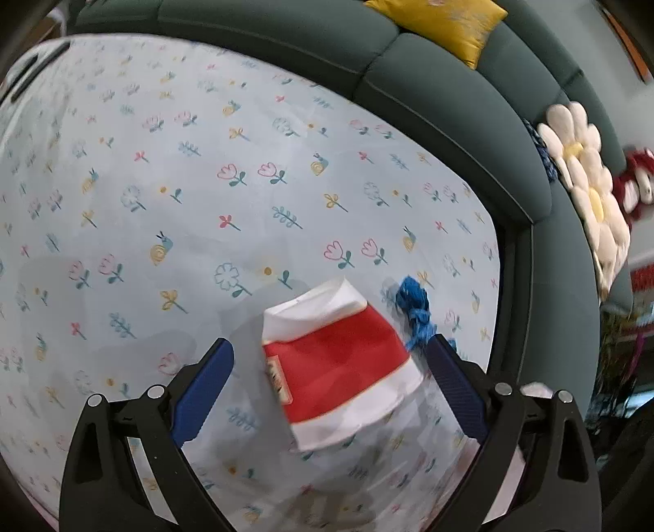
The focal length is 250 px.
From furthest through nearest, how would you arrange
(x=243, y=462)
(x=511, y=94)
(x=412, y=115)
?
(x=511, y=94), (x=412, y=115), (x=243, y=462)

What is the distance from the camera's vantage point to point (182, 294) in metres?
0.136

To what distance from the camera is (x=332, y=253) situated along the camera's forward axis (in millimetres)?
177

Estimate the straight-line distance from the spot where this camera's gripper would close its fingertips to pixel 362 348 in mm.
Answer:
22

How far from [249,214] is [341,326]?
96 mm

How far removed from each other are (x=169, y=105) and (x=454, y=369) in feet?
0.906

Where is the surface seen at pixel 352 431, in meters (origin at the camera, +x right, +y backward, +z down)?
(0.014, -0.122, 0.095)

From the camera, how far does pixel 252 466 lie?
0.393 ft

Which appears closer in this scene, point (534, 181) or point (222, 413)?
point (222, 413)

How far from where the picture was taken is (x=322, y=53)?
1.445 ft

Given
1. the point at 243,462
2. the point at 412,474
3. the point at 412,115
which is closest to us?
the point at 243,462

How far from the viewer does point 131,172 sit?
13.7cm

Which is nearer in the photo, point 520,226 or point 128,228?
point 128,228

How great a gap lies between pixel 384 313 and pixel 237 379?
0.112 meters

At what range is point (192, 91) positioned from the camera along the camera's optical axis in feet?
0.557

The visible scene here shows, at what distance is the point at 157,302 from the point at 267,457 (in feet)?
0.395

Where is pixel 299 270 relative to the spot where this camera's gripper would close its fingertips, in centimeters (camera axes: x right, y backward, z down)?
(-1.9, -3.6, -3.2)

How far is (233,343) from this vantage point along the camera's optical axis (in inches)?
5.50

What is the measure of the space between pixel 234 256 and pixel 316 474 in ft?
0.528

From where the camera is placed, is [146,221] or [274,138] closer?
[146,221]

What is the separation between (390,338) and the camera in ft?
0.456

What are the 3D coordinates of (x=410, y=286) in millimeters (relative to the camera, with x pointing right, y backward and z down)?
(61, -178, 15)

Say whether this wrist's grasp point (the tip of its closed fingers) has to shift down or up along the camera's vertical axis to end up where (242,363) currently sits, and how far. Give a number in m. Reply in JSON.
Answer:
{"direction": "down", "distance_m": 0.024}

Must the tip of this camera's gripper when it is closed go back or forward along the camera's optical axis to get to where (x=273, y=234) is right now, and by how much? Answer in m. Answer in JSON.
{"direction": "forward", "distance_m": 0.035}

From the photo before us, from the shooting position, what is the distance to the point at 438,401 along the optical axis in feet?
0.583

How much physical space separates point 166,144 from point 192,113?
0.039 meters

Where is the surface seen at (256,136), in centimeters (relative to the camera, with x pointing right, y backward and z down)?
(-5.9, -18.0, -10.5)
